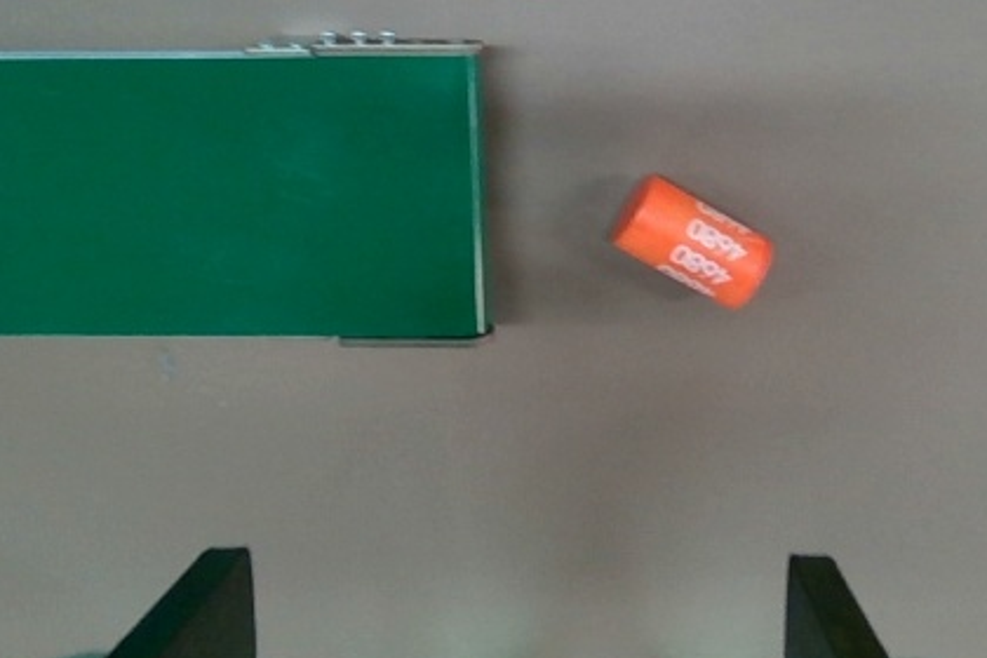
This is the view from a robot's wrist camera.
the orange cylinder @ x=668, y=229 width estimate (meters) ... 0.045
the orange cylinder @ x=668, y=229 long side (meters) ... 0.086
